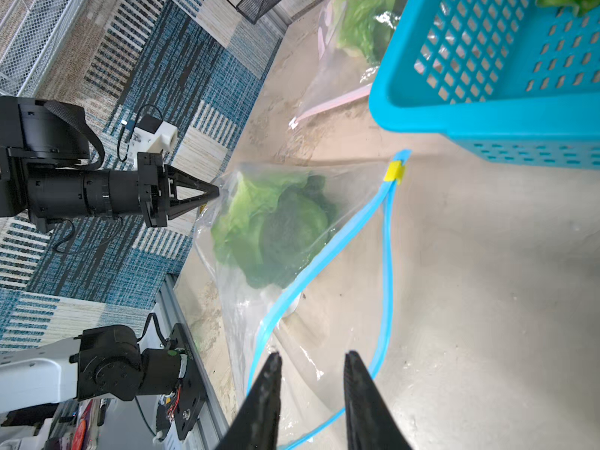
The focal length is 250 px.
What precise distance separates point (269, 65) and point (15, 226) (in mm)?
682

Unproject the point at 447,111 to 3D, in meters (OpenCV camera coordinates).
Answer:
(0.073, -0.052, 0.120)

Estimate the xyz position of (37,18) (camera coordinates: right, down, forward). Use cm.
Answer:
(-45.8, -33.6, 46.5)

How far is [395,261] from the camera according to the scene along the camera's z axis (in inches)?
8.98

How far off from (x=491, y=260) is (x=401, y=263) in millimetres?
68

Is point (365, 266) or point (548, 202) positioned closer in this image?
point (548, 202)

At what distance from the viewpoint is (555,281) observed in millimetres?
146

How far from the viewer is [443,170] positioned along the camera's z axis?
0.222 m

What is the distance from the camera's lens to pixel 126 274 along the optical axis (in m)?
0.667

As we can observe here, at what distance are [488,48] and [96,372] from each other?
54.7 cm

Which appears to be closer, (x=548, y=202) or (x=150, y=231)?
(x=548, y=202)

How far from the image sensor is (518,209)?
171mm

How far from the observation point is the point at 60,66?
0.520m

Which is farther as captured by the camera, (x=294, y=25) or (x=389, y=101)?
(x=294, y=25)

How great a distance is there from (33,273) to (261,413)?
751mm

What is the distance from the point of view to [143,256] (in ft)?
2.228

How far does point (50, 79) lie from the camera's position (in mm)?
516
